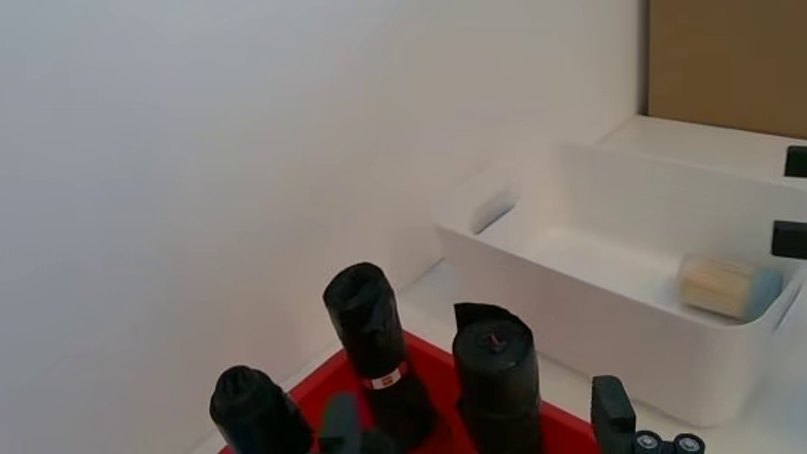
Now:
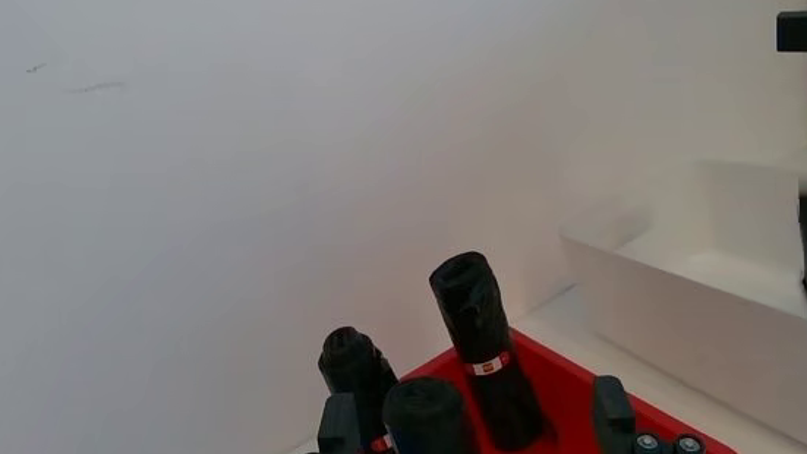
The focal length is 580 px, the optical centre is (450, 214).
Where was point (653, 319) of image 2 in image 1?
[533, 309]
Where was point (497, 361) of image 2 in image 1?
[396, 372]
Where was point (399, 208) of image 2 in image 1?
[264, 204]
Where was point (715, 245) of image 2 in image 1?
[568, 219]
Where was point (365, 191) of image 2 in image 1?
[225, 188]
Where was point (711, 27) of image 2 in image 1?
[560, 4]
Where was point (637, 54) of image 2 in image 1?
[497, 31]
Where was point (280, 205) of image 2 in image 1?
[124, 214]
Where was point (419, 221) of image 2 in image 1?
[286, 216]
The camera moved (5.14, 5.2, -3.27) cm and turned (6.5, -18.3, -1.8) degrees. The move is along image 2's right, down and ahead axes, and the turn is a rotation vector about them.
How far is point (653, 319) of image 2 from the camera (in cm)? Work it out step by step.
Same point in image 1: (533, 309)
Lens distortion: small
Without the rotation = (533, 309) rotated by (-6.5, 18.3, 1.8) degrees = (739, 399)
Parallax in x = 739 - 653 = 86 px
Pixels from centre = 739 - 450 = 289 px
Depth = (focal length * move right - pixels from centre * move ahead) / parallax = (580 * 5.14 - 289 * (-3.27)) / 86 = (2981.2 - (-945.03)) / 86 = 3926.23 / 86 = 45.7 cm
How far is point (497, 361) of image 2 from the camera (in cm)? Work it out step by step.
Same point in image 1: (396, 372)
Lens distortion: small
Without the rotation = (396, 372) rotated by (-6.5, 18.3, 1.8) degrees = (579, 451)
Parallax in y = 451 - 361 = 90 px
Pixels from centre = 451 - 214 = 237 px
Depth = (focal length * move down - pixels from centre * move ahead) / parallax = (580 * 5.2 - 237 * (-3.27)) / 90 = (3016 - (-774.99)) / 90 = 3790.99 / 90 = 42.1 cm
